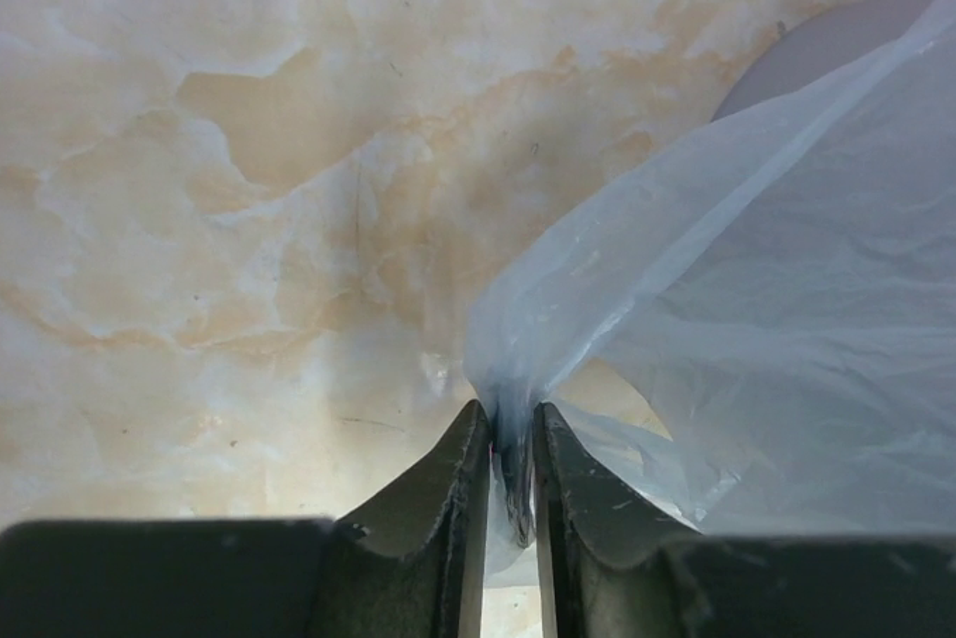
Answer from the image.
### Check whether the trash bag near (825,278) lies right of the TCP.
Yes

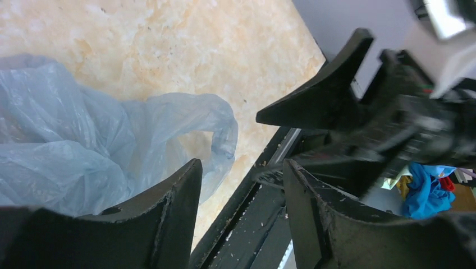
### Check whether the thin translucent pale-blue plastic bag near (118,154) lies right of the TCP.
No

